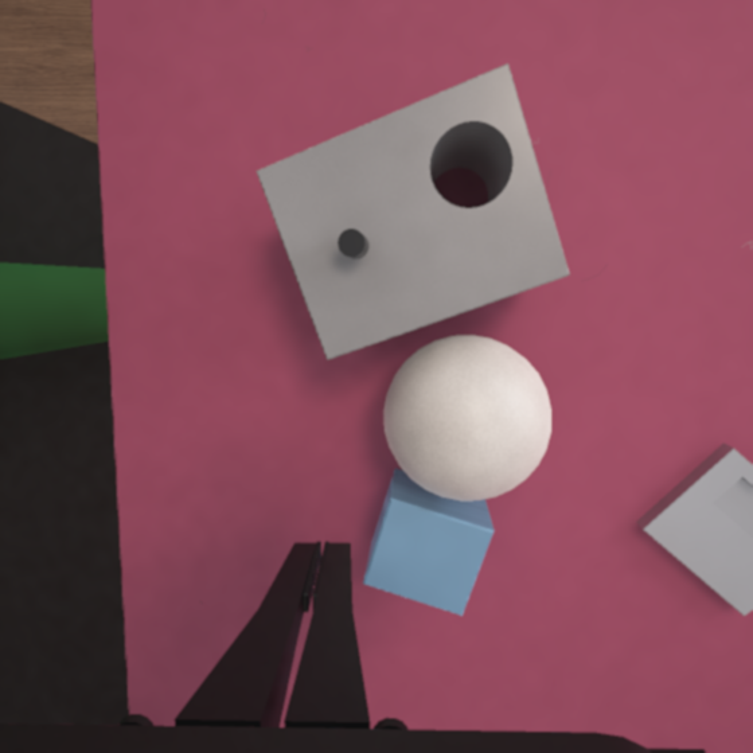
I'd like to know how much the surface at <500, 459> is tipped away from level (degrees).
22
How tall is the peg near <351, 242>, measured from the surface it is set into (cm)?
1.1
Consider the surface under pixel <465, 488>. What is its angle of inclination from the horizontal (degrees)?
38
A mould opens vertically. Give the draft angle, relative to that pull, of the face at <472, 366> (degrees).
41
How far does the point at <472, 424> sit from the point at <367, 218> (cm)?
7.8
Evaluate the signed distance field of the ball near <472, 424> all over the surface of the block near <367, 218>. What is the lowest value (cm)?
0.9
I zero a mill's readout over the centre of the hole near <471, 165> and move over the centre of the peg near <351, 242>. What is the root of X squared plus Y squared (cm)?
4.5
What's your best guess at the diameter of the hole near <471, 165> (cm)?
2.6
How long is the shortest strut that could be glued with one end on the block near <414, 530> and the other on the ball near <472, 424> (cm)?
1.0
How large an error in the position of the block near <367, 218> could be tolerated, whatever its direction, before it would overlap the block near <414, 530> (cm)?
6.6
